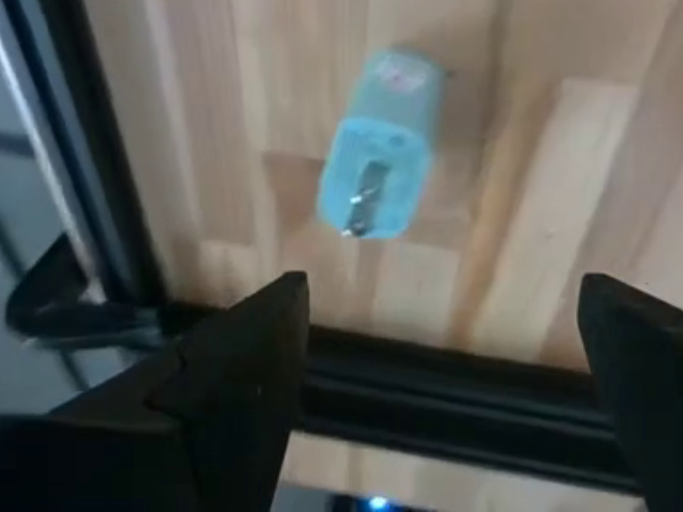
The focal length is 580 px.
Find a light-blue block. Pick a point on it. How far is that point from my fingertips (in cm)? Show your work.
Where the fingertips would meet: pixel (448, 298), depth ≈ 11.0 cm
Light-blue block: pixel (381, 148), depth ≈ 16.2 cm
Ahead = object depth - fingertip depth = 16.2 - 11.0 = 5.2 cm
Right of the fingertips ≈ -1.4 cm
Down from the fingertips ≈ -3.3 cm
Straight-line distance = sqrt(ahead^2 + right^2 + down^2) = sqrt(5.2^2 + (-1.4)^2 + (-3.3)^2) = 6.3 cm
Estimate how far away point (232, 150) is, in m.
0.23
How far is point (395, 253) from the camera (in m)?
0.24
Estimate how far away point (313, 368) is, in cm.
27.9
